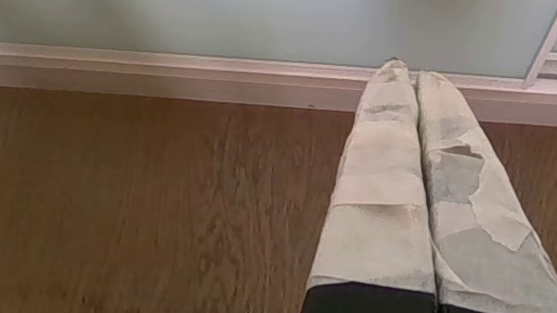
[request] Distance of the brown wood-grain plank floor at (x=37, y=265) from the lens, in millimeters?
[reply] 753 mm
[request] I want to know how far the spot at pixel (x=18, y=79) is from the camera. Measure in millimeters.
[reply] 832 mm
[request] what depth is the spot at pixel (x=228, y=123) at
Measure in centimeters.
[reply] 80.0 cm
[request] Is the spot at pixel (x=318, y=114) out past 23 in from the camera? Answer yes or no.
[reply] Yes
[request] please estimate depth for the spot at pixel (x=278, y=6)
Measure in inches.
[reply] 24.5 in
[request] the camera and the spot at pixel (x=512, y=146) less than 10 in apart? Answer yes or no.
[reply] No
